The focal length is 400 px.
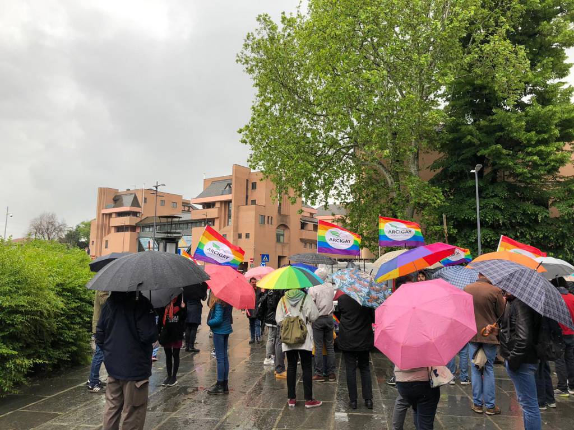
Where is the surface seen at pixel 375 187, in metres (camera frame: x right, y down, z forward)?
(5.21, -1.61, 23.77)

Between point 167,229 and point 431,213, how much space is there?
2102 inches

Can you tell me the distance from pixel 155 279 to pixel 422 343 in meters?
2.54

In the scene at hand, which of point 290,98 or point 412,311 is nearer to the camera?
point 412,311

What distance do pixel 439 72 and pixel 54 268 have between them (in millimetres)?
18273

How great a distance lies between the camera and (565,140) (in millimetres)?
19828

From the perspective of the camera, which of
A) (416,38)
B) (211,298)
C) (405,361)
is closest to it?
(405,361)

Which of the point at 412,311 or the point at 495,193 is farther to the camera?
the point at 495,193

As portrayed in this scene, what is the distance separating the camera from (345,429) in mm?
5145

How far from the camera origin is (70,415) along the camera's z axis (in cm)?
555

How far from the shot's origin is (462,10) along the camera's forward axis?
19516 millimetres

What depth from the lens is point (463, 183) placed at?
2148 centimetres

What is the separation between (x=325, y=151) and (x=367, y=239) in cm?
563

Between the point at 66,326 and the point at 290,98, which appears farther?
the point at 290,98

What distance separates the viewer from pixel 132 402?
418 centimetres

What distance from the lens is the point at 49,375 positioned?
7527 millimetres

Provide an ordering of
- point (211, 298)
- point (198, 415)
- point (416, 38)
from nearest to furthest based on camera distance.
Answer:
point (198, 415), point (211, 298), point (416, 38)

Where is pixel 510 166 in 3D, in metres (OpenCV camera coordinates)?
(10.62, -2.30, 19.09)

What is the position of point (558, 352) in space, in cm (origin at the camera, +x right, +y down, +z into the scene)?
(300, 152, 445)

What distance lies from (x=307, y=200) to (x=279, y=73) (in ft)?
24.0

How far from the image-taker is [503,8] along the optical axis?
68.2ft

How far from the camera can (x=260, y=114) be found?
22.7 metres

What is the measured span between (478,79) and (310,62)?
8399 millimetres
